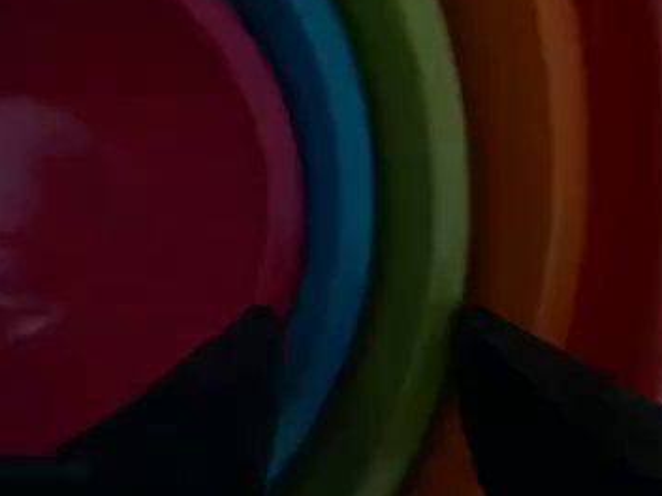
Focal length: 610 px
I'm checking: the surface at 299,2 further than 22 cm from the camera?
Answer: no
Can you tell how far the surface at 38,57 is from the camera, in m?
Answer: The depth is 0.132 m.
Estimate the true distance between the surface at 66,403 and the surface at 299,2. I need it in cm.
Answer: Close to 10.0 cm.
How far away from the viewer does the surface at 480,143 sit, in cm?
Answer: The camera is 11.2 cm from the surface at 480,143.
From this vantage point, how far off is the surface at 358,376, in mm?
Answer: The depth is 110 mm.
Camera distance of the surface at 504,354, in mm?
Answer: It's 86 mm away.
